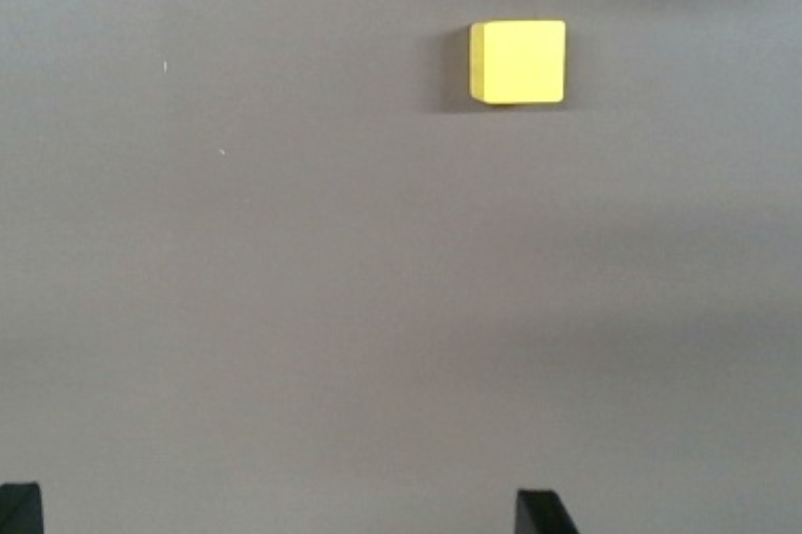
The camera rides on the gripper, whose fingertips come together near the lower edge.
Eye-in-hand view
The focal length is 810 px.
What's the remaining forward stroke to the yellow block at <516, 57>? Answer: 338mm.
How far laterally do the gripper fingers have to travel to be aligned with the yellow block at <516, 57>? Answer: Right by 121mm.
Am I supposed to move up or down in my camera frame to point at the yellow block at <516, 57>? Answer: Up.
